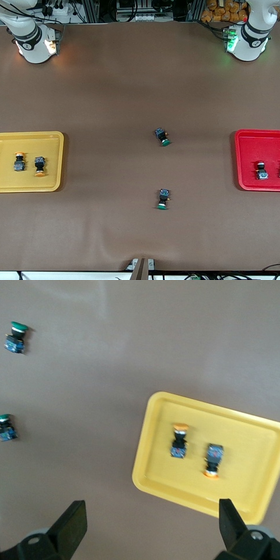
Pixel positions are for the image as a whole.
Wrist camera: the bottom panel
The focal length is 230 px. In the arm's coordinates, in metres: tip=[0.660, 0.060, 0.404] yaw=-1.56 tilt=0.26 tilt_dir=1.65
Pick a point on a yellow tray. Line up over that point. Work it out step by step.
Yellow tray: pixel (259, 455)
Going straight down, the gripper lands at: (204, 423)
Error right in the image ~ 0.131 m
Error up in the image ~ -0.074 m
Image right, in the arm's axes = (cos(yaw), sin(yaw)) = (cos(-1.56), sin(-1.56)) = (0.011, -1.000)
Image up, in the arm's axes = (-sin(yaw), cos(yaw)) = (1.000, 0.011)
Move = error right * image right + error up * image up = 0.131 * (0.011, -1.000) + (-0.074) * (1.000, 0.011) = (-0.073, -0.132) m
Target = tip + move = (0.660, 0.060) + (-0.073, -0.132) = (0.587, -0.072) m
Distance to move = sqrt((-0.073)**2 + (-0.132)**2) = 0.151 m
Lined up already (within 0.02 m)? 0.151 >= 0.02, so no
